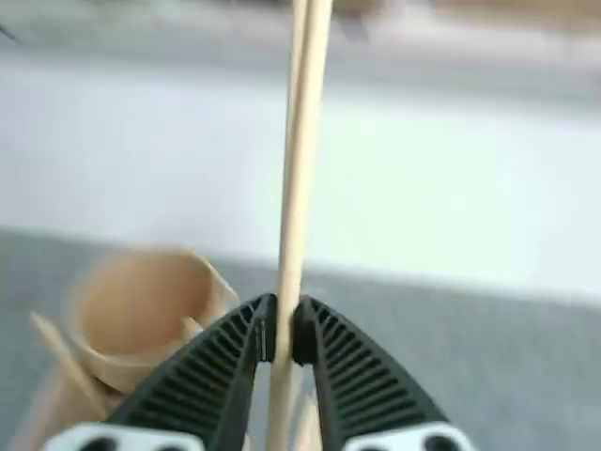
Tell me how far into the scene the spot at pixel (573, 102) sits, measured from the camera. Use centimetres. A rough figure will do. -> approx. 37 cm
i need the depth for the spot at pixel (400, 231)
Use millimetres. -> approx. 465 mm
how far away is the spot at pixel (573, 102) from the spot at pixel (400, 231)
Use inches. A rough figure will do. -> approx. 8 in
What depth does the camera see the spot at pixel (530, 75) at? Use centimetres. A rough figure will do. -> approx. 35 cm
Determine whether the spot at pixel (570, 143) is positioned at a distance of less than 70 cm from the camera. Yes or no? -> yes
